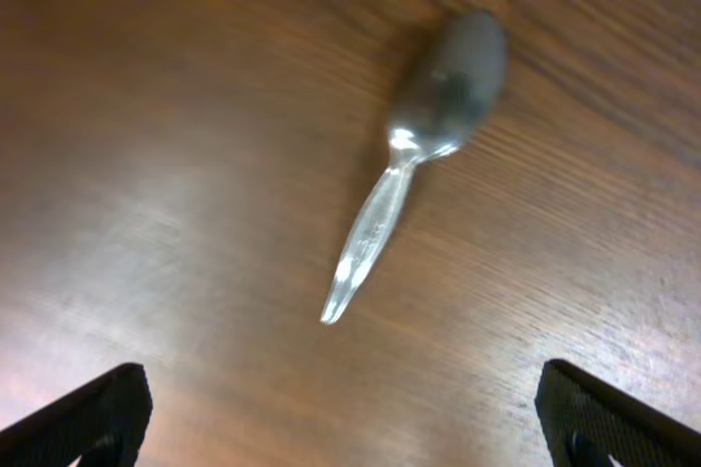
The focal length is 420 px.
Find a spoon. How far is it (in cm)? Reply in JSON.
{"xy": [447, 97], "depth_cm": 12.0}
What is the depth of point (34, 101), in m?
0.16
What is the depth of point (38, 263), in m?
0.21
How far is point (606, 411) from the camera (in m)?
0.07
